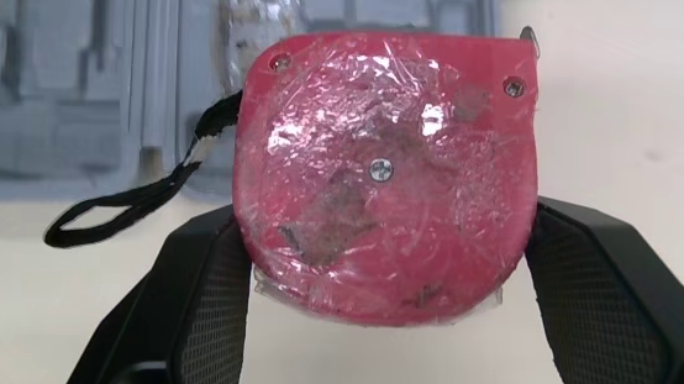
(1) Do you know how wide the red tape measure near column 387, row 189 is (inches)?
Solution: 2.3
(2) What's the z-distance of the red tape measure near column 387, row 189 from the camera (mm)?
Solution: 90
